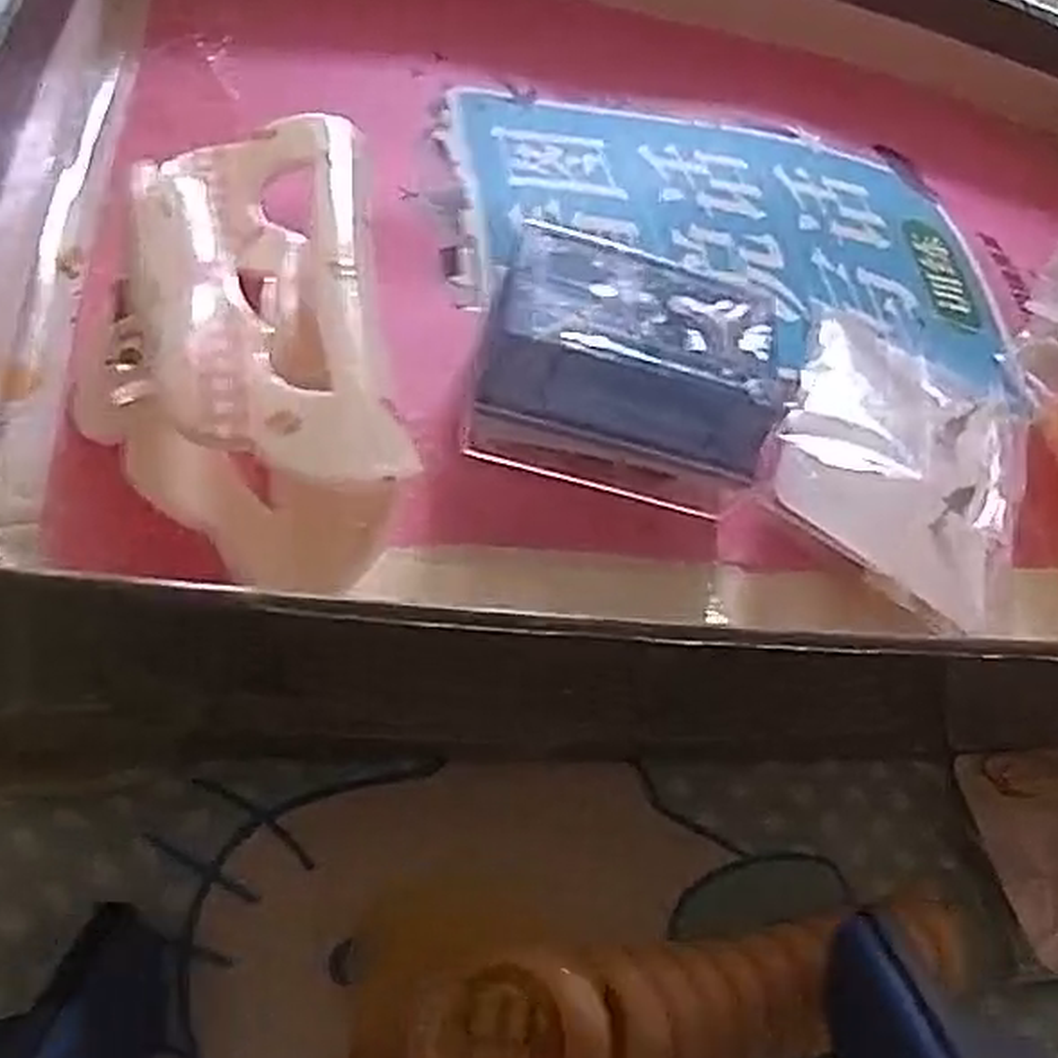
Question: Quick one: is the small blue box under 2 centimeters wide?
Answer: nope

